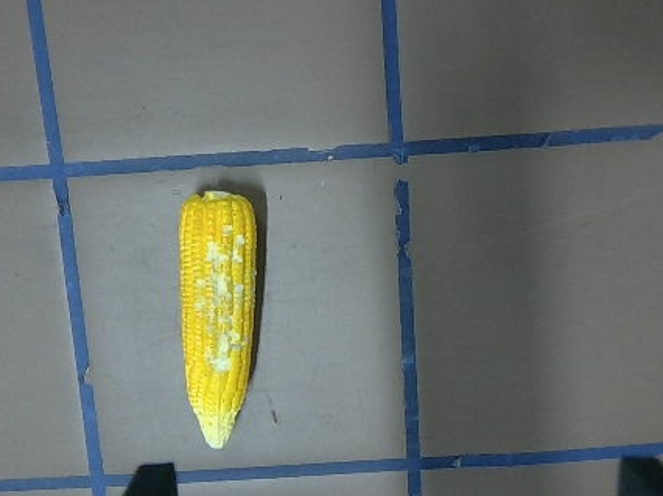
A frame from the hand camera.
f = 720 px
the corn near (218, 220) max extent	18.3 centimeters
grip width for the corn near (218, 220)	4.7 centimeters
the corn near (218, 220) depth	46.9 centimeters
